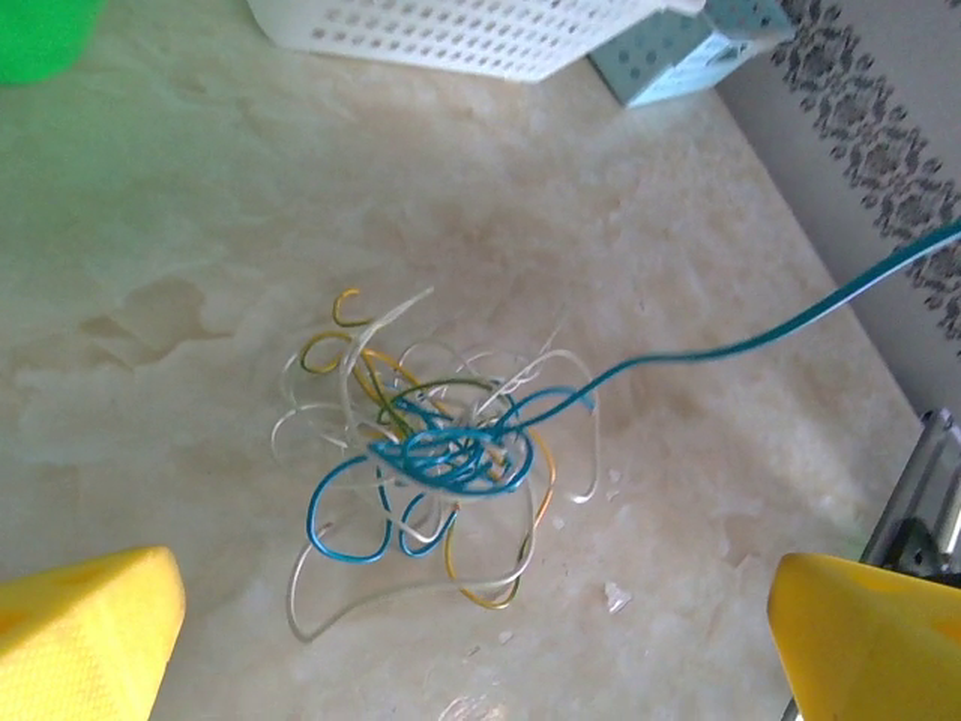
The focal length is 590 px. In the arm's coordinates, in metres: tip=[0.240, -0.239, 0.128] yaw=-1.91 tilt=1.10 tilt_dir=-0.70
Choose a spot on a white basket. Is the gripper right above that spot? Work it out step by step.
White basket: pixel (521, 41)
Going straight down, the gripper lands at: (256, 638)
Offset right in the image ≈ 0.071 m
Offset up in the image ≈ 0.294 m
Image right, in the arm's axes = (cos(yaw), sin(yaw)) = (cos(-1.91), sin(-1.91)) = (-0.333, -0.943)
Image up, in the arm's axes = (-sin(yaw), cos(yaw)) = (0.943, -0.333)
Move = offset right * image right + offset up * image up = 0.071 * (-0.333, -0.943) + 0.294 * (0.943, -0.333) = (0.254, -0.165) m
Target = tip + move = (0.240, -0.239) + (0.254, -0.165) = (0.494, -0.404) m
Distance to move = sqrt(0.254^2 + (-0.165)^2) = 0.303 m
Lined up (within 0.02 m)? 0.303 >= 0.02, so no
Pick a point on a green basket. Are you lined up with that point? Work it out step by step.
Green basket: pixel (45, 33)
Going straight down, the gripper lands at: (256, 638)
Offset right in the image ≈ -0.105 m
Offset up in the image ≈ 0.159 m
Image right, in the arm's axes = (cos(yaw), sin(yaw)) = (cos(-1.91), sin(-1.91)) = (-0.333, -0.943)
Image up, in the arm's axes = (-sin(yaw), cos(yaw)) = (0.943, -0.333)
Move = offset right * image right + offset up * image up = -0.105 * (-0.333, -0.943) + 0.159 * (0.943, -0.333) = (0.185, 0.046) m
Target = tip + move = (0.240, -0.239) + (0.185, 0.046) = (0.425, -0.193) m
Distance to move = sqrt(0.185^2 + 0.046^2) = 0.191 m
Lined up (within 0.02 m)? 0.191 >= 0.02, so no
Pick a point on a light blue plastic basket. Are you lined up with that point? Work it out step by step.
Light blue plastic basket: pixel (671, 53)
Going straight down, the gripper lands at: (256, 638)
Offset right in the image ≈ 0.199 m
Offset up in the image ≈ 0.381 m
Image right, in the arm's axes = (cos(yaw), sin(yaw)) = (cos(-1.91), sin(-1.91)) = (-0.333, -0.943)
Image up, in the arm's axes = (-sin(yaw), cos(yaw)) = (0.943, -0.333)
Move = offset right * image right + offset up * image up = 0.199 * (-0.333, -0.943) + 0.381 * (0.943, -0.333) = (0.293, -0.315) m
Target = tip + move = (0.240, -0.239) + (0.293, -0.315) = (0.533, -0.554) m
Distance to move = sqrt(0.293^2 + (-0.315)^2) = 0.430 m
Lined up (within 0.02 m)? 0.430 >= 0.02, so no
